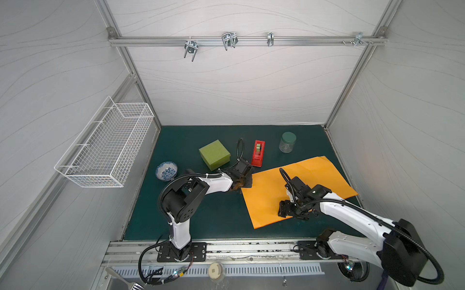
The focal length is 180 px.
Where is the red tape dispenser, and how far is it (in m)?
(257, 160), 0.993 m
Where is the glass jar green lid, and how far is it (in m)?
(287, 140), 1.035 m
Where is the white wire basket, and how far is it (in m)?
(102, 154), 0.696 m
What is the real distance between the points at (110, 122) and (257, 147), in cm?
72.2
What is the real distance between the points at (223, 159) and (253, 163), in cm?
17.4
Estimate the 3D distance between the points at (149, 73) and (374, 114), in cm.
119.0
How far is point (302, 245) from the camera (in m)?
0.764
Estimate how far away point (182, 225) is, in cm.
55.5
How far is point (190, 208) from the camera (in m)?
0.485
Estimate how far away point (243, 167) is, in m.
0.759
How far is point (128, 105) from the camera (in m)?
0.779
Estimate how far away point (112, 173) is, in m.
0.548
